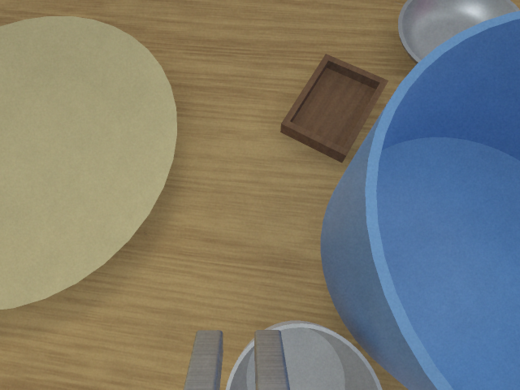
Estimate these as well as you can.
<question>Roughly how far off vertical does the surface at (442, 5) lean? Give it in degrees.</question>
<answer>51</answer>
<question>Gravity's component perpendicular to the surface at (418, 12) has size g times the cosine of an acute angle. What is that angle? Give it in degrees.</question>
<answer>41</answer>
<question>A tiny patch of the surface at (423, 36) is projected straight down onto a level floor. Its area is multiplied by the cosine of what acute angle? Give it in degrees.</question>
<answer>1</answer>
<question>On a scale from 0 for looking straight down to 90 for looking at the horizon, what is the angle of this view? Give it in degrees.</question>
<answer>17</answer>
